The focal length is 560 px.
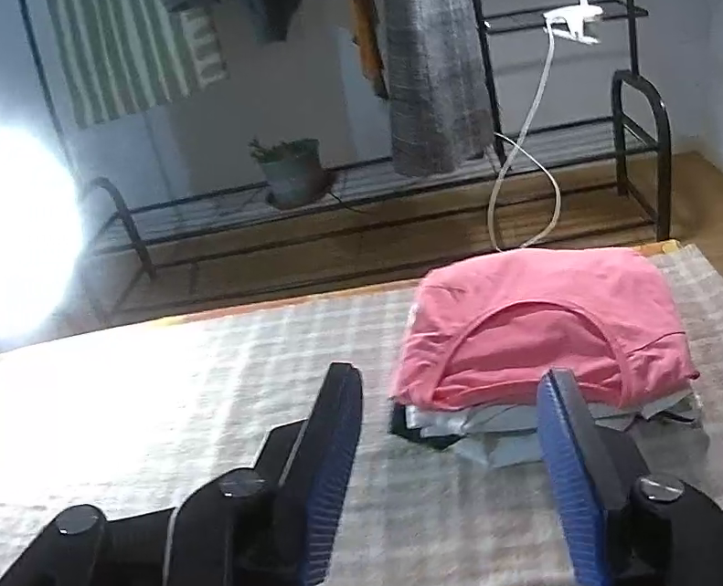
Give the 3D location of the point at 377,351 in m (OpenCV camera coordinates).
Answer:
(0.017, 0.067, 0.642)

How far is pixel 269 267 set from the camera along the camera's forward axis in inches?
58.42

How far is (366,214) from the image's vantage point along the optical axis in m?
1.60

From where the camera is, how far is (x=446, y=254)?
1.35 meters

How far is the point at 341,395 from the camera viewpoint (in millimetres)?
114

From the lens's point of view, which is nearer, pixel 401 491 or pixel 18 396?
pixel 401 491

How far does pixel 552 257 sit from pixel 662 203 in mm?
706

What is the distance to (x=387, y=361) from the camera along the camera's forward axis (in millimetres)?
624

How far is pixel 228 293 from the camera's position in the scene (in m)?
1.44

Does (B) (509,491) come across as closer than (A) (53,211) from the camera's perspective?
Yes

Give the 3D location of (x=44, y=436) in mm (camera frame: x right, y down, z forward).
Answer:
(-429, 201, 656)

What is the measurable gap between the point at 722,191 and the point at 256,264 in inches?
50.44

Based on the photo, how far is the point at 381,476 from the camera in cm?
49.5

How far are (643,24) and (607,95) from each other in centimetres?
23.6

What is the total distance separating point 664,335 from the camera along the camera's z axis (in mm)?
436

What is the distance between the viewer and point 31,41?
1.08 metres

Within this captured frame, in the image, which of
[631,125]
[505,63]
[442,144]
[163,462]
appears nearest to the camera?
[163,462]

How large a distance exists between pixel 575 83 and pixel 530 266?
3.631ft

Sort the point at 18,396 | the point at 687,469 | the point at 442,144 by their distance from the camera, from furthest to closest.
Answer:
the point at 442,144
the point at 18,396
the point at 687,469

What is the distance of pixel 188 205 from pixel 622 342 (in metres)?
1.24

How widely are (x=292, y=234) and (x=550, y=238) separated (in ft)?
2.37

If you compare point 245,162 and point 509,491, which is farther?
point 245,162

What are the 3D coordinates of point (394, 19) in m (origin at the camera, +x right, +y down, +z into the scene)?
(0.046, -0.451, 0.856)
